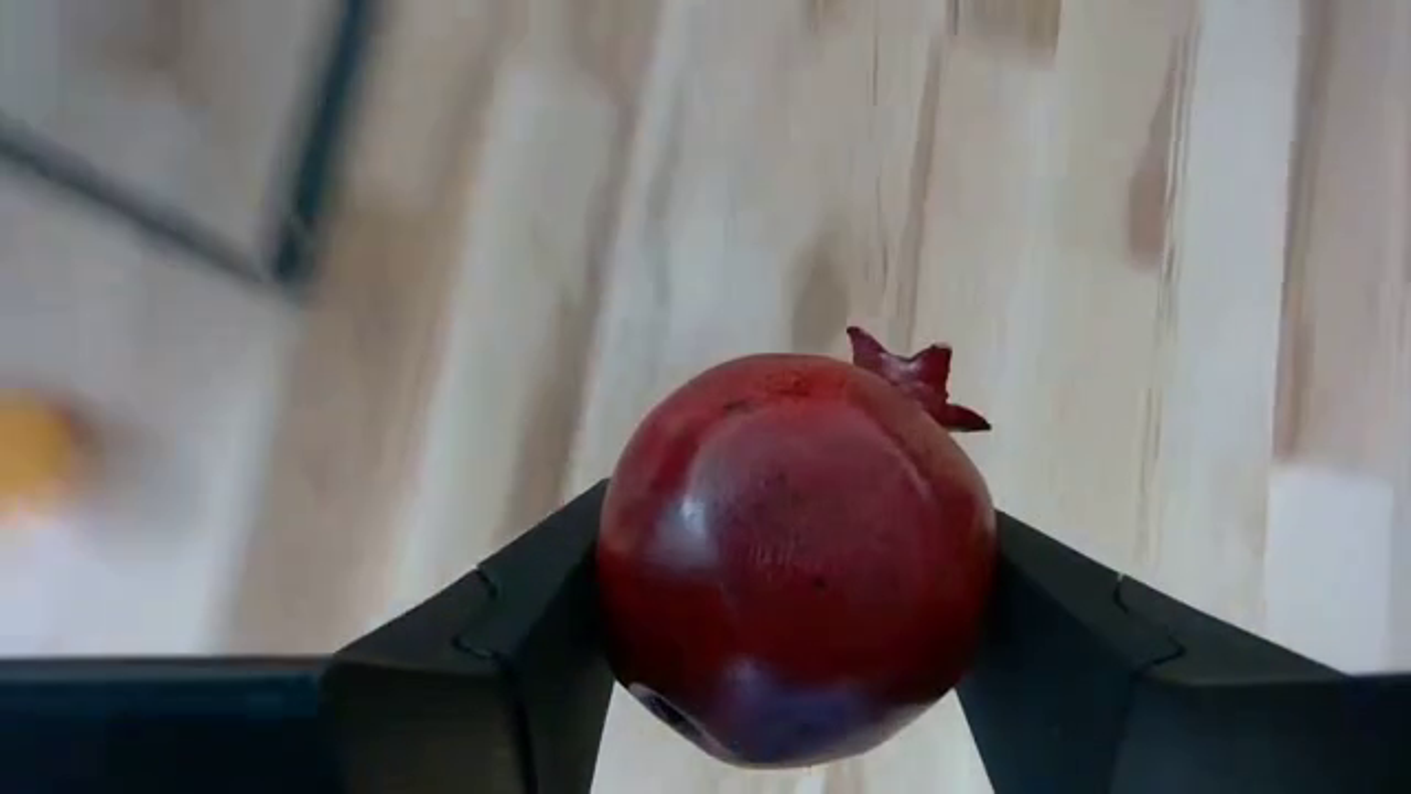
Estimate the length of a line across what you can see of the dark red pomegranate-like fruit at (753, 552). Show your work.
Physical size ≈ 4.4 cm
Edges: (597, 564), (993, 534)
Apparent size = √((993 − 597)² + (564 − 534)²) = 397 px
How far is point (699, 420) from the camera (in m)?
0.080
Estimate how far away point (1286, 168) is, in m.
0.246
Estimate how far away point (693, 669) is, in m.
0.074
